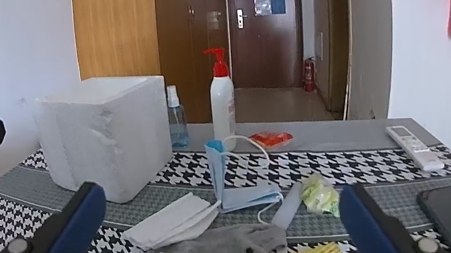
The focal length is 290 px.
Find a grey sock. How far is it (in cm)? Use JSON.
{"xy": [216, 247], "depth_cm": 30.1}
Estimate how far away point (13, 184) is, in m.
0.438
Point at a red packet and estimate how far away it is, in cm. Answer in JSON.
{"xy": [271, 138], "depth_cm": 54.5}
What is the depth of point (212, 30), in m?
2.987
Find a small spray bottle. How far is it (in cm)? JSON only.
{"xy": [177, 119], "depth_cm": 58.0}
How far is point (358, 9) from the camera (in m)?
1.751
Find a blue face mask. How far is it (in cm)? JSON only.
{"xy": [238, 194], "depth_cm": 39.2}
